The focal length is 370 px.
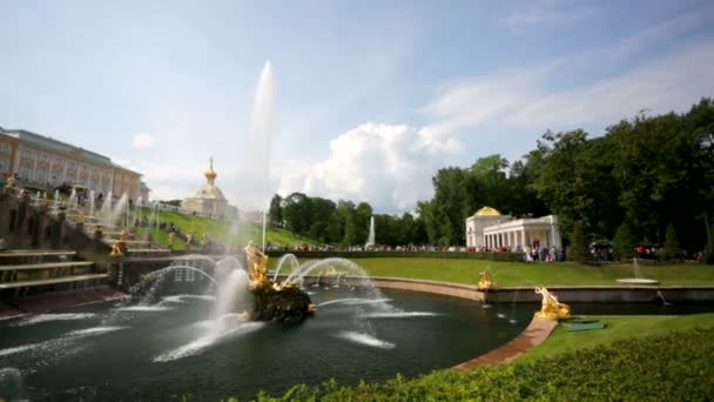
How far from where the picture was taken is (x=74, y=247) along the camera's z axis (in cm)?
2944

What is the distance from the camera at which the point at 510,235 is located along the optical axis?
58.5m

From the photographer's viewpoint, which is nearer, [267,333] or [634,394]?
[634,394]

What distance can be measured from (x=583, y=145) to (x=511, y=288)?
34184mm

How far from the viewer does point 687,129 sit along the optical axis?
50.5 meters

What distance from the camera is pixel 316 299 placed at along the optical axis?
2728 centimetres

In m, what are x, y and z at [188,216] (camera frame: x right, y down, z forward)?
(-34.60, 3.26, 75.81)

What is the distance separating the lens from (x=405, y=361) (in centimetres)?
1202

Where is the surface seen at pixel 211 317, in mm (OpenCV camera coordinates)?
(-7598, 6122, 19344)

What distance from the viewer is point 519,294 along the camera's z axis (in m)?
24.8

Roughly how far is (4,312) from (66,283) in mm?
5158

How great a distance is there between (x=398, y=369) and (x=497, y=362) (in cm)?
286

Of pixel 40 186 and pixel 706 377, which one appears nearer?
pixel 706 377

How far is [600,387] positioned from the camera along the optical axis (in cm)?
641

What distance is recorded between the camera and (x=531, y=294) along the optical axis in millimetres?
24828

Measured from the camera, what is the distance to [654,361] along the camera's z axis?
7398 mm

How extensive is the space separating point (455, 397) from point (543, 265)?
33063 millimetres

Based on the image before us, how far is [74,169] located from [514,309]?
90.2 metres

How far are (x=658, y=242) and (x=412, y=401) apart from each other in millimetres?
59230

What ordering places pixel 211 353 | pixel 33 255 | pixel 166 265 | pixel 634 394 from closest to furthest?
pixel 634 394
pixel 211 353
pixel 33 255
pixel 166 265

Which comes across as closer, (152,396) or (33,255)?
(152,396)

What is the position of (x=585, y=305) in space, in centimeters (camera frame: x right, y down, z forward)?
(1444, 657, 2334)

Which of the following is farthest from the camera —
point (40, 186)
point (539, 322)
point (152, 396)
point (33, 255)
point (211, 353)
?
point (40, 186)
